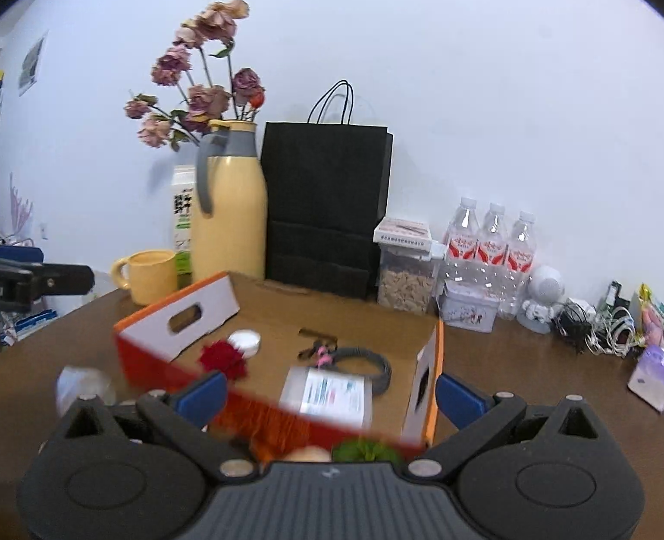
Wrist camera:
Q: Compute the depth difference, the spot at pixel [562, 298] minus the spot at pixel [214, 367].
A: Around 25.0 centimetres deeper.
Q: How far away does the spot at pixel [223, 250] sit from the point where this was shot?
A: Looks like 51.1 centimetres.
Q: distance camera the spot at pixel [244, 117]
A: Roughly 48.9 centimetres from the viewpoint.
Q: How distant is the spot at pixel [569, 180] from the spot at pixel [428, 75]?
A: About 36.9 centimetres, straight-line.
